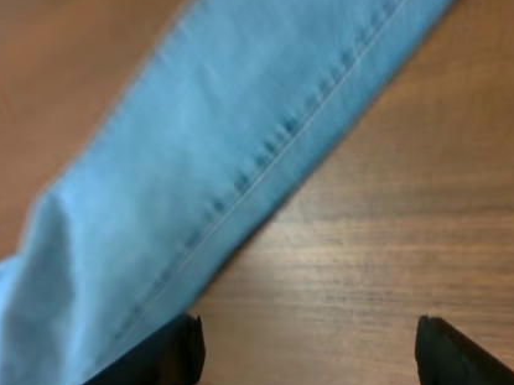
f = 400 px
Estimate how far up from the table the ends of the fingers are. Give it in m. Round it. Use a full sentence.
The tool tip's height over the table is 0.10 metres.
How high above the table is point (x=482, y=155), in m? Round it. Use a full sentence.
Relative to the table, the height of point (x=482, y=155) is 0.00 metres.
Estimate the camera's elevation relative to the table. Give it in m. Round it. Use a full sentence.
The lens's height over the table is 0.18 metres.
